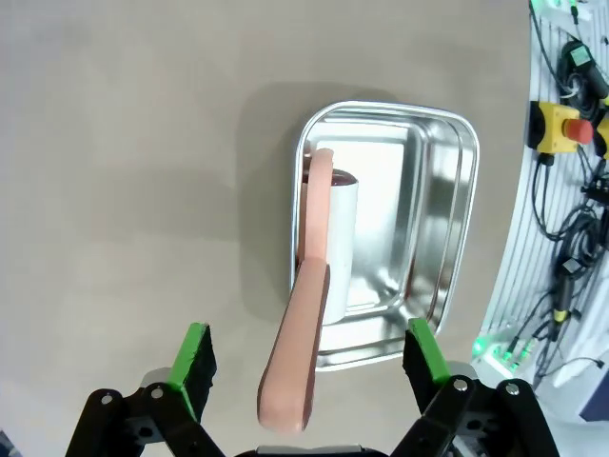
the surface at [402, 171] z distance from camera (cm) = 26
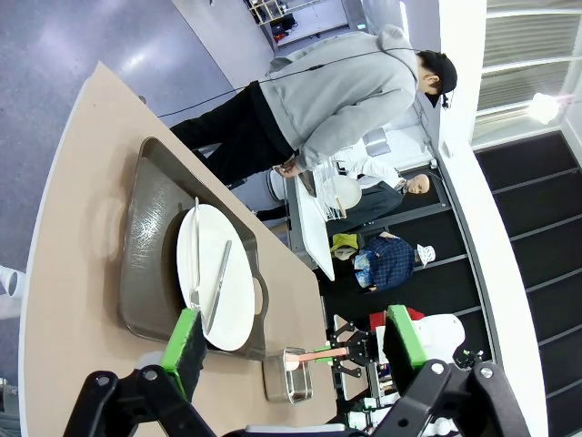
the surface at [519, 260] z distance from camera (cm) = 319
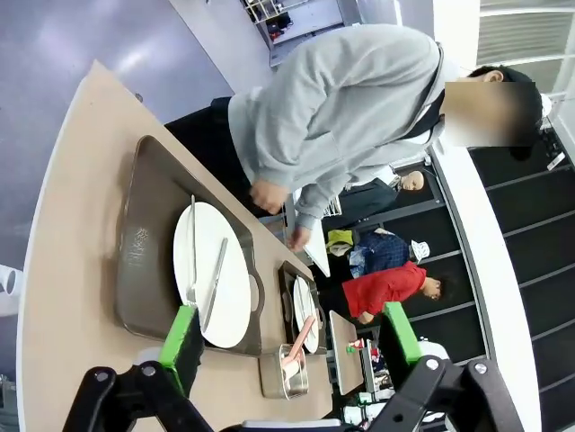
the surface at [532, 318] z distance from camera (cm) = 286
